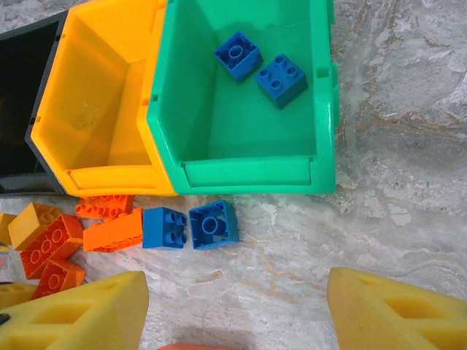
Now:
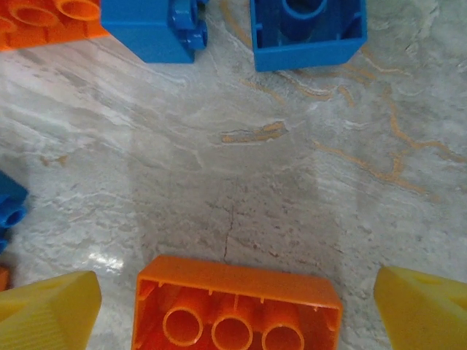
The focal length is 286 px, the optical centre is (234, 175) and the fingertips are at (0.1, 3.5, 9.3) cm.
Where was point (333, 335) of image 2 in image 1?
out of view
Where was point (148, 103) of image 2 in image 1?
[166, 268]
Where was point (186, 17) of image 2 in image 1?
[170, 239]
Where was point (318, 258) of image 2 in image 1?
[244, 340]
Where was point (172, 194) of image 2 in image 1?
[177, 311]
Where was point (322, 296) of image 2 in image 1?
out of view
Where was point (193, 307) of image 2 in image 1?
out of view
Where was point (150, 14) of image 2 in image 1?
[157, 242]
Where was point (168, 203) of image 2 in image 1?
[175, 315]
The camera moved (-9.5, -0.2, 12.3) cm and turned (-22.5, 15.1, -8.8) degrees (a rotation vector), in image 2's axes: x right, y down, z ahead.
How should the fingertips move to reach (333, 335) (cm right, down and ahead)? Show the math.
Same point in image 1: out of view, so can't triangulate
Estimated depth ≈ 8.9 cm
Right of the camera = (x − centre x) × depth / focal length = (333 − 234) × 8.9 / 286 = 3.1 cm
Down from the camera = (y − centre y) × depth / focal length = (335 − 175) × 8.9 / 286 = 5.0 cm
Offset = (right, down, depth) − fingertips = (3.1, 5.0, 8.9) − (0.1, 3.5, 9.3) = (3.0, 1.5, -0.4) cm
If I closed now, would that point be between the fingertips? maybe
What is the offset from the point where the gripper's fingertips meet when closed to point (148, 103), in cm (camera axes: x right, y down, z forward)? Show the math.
Same point in image 1: (166, 268)
Lens distortion: small
With the camera's turn undone = (166, 268) rotated by (22.5, -15.1, 8.8) degrees = (77, 138)
Disparity in x = 77 − 148 = -71 px
Pixels from centre = 77 − 234 = -157 px
Depth = (focal length × move right − pixels from centre × move ahead) / disparity = (286 × (-9.5) − (-157) × 12.3) / (-71) = (-2717 − (-1931.1)) / (-71) = -785.9 / (-71) = 11.1 cm
Right of the camera = (x − centre x) × depth / focal length = (148 − 234) × 11.1 / 286 = -3.3 cm
Down from the camera = (y − centre y) × depth / focal length = (103 − 175) × 11.1 / 286 = -2.8 cm
Offset = (right, down, depth) − fingertips = (-3.3, -2.8, 11.1) − (0.1, 3.5, 9.3) = (-3.4, -6.3, 1.8) cm
If I closed now, would that point be between the fingertips? no
